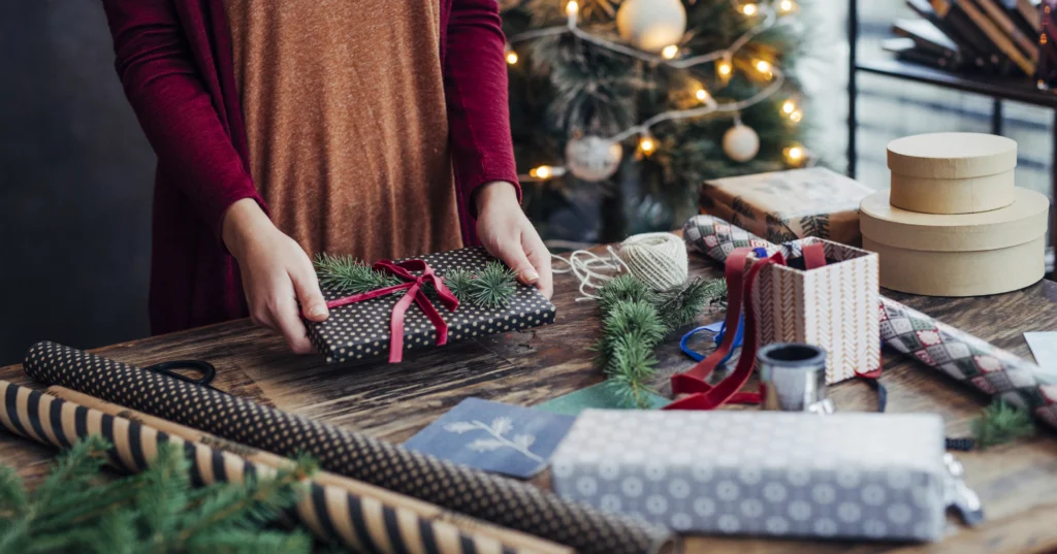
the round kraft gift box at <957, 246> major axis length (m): 0.22
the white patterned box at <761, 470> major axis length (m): 0.35
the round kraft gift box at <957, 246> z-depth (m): 1.76
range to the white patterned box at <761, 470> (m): 1.29
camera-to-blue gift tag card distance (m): 1.49
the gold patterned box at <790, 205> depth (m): 2.00
